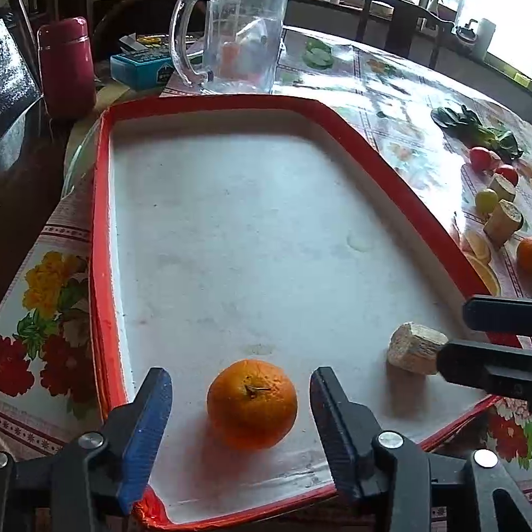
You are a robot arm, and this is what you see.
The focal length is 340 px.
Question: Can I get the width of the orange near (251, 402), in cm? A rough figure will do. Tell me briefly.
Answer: For the orange near (251, 402), the width is 3 cm.

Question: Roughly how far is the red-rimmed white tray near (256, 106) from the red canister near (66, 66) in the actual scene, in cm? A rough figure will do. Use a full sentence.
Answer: The estimated distance from the red canister near (66, 66) to the red-rimmed white tray near (256, 106) is 24 cm.

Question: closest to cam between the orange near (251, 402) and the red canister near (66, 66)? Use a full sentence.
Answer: Comparing the orange near (251, 402) and the red canister near (66, 66), the smaller distance from the camera belongs to the orange.

